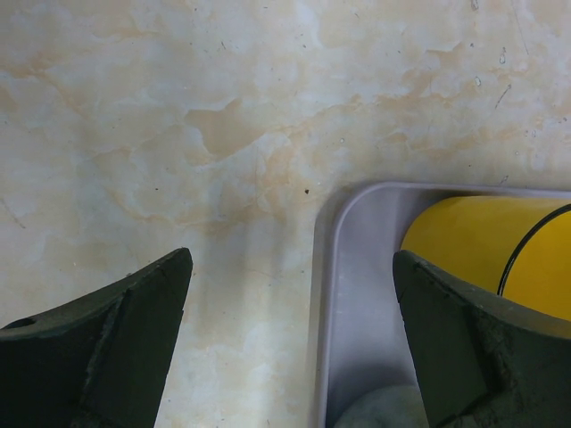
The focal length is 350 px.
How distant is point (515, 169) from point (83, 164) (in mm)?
267

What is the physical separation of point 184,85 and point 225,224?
77mm

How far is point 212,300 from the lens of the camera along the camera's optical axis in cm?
19.8

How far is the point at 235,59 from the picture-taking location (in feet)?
0.614

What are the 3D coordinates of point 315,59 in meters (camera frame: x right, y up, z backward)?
(0.014, 0.088, -0.197)

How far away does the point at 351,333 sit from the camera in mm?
218

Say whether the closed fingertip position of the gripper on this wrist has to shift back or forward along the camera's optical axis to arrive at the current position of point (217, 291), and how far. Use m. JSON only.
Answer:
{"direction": "forward", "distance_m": 0.049}

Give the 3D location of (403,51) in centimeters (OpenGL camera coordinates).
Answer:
(6.9, 9.9, -21.0)

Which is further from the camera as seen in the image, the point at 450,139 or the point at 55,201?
the point at 450,139

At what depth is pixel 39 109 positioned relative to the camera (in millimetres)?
168

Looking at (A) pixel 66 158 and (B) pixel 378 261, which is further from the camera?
(B) pixel 378 261

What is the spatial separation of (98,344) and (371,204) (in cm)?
16.6

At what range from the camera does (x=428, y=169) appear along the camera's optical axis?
0.728 feet

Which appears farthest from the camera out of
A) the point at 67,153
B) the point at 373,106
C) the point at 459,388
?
the point at 373,106

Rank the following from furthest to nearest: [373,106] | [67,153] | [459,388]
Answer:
[373,106]
[67,153]
[459,388]

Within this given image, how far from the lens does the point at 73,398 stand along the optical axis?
2.83 inches

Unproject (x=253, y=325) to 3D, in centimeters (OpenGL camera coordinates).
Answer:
(-2.1, -6.6, -20.5)

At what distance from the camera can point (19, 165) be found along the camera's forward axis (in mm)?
168

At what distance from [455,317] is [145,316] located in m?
0.089

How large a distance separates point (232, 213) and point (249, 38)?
9.6 centimetres

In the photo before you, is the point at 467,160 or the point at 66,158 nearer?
the point at 66,158

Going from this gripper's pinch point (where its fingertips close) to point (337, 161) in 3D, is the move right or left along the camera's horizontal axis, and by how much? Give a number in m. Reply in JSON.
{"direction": "right", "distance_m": 0.027}

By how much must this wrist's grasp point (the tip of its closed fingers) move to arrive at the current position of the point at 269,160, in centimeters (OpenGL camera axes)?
(-1.2, 5.0, -4.8)

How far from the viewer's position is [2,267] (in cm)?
17.1

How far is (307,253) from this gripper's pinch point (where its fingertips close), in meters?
0.060

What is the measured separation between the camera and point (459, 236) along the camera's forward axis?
17.1 cm

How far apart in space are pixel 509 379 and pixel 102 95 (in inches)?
7.75
